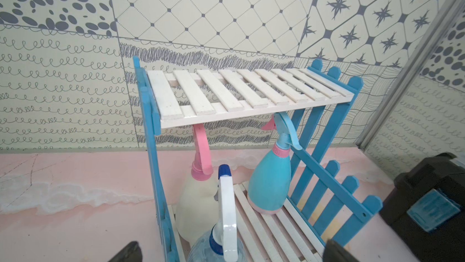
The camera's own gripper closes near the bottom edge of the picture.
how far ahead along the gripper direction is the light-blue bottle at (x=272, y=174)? 0.228 m.
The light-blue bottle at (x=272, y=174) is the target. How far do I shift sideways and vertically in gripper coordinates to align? Right by 0.075 m / down by 0.119 m.
